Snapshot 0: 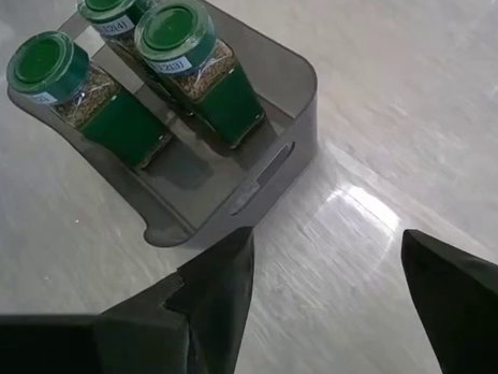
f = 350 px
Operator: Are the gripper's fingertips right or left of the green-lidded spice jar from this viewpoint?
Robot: right
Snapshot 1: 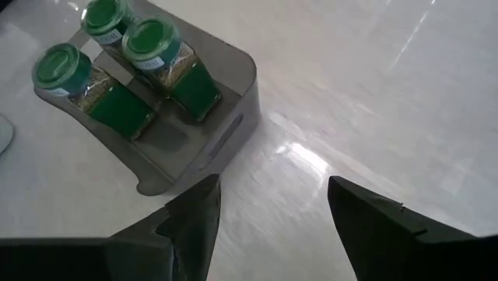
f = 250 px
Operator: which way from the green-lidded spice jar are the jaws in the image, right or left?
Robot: right
